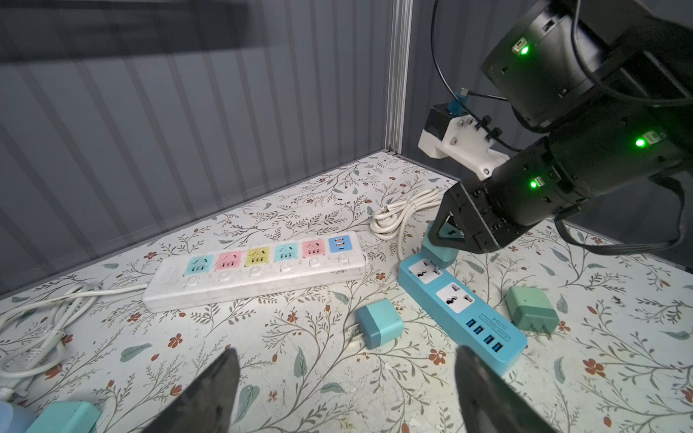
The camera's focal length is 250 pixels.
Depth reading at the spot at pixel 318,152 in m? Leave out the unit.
0.680
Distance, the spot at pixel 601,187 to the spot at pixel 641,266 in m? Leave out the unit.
0.350
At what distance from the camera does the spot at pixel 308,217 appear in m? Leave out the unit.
0.512
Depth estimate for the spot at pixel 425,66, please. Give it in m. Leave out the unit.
0.660
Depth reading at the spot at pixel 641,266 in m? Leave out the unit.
0.379
